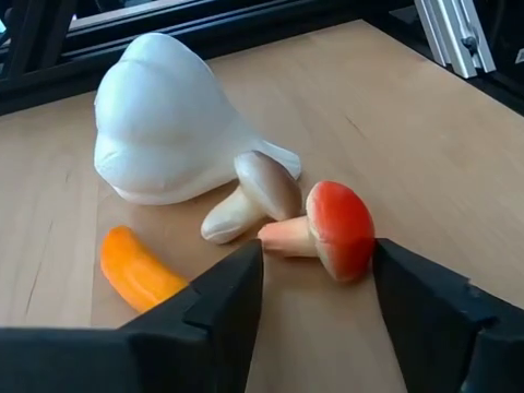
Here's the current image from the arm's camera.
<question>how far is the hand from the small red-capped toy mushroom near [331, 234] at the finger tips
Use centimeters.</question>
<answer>1.7 cm</answer>
